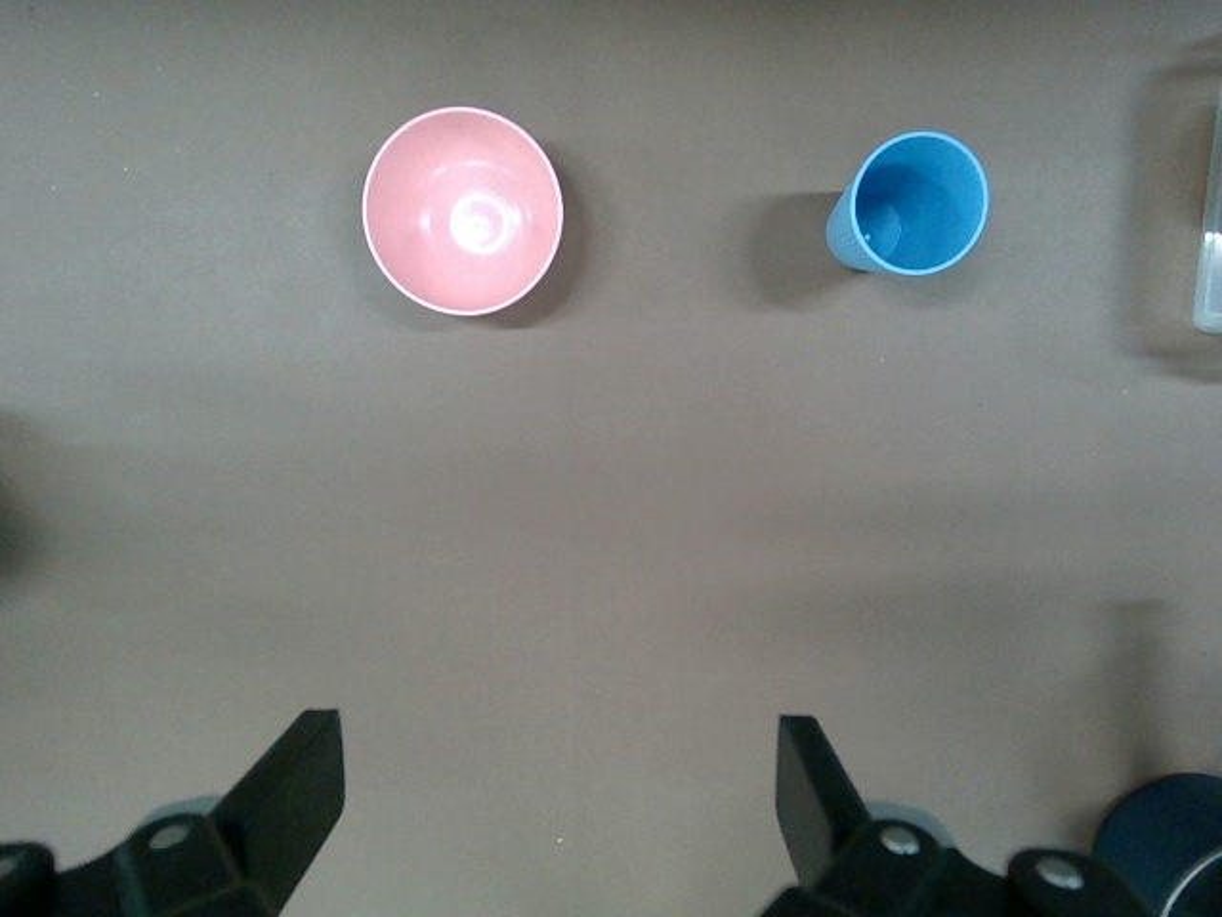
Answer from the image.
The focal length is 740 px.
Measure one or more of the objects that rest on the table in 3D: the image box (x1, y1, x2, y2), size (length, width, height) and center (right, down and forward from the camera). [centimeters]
light blue cup: [827, 132, 989, 275]; [8.6, 8.1, 9.4]; [18.7, -16.4, 49.4] cm
pink bowl: [363, 107, 563, 315]; [13.3, 13.2, 4.4]; [-10.2, -17.2, 52.5] cm

